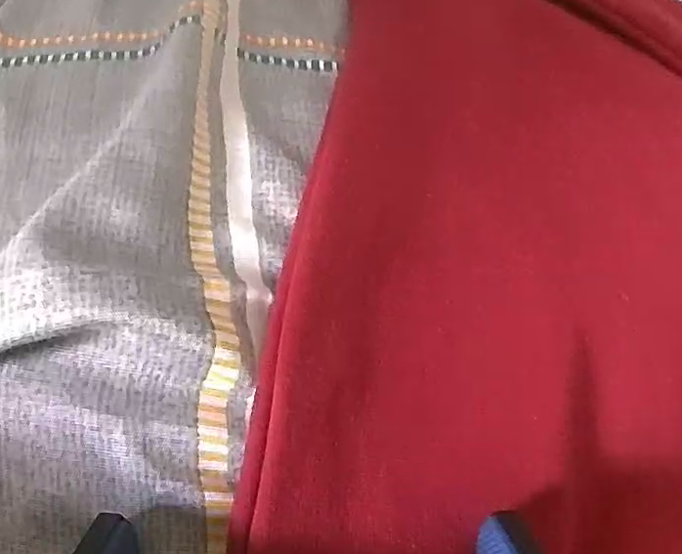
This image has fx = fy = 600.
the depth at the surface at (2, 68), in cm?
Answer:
15.4cm
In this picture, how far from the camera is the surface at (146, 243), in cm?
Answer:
13.7cm
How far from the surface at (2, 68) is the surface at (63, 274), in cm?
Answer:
7.8cm
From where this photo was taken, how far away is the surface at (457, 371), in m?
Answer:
0.146m
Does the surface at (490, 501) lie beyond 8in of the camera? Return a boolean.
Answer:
false
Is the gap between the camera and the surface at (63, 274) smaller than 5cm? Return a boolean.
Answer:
false
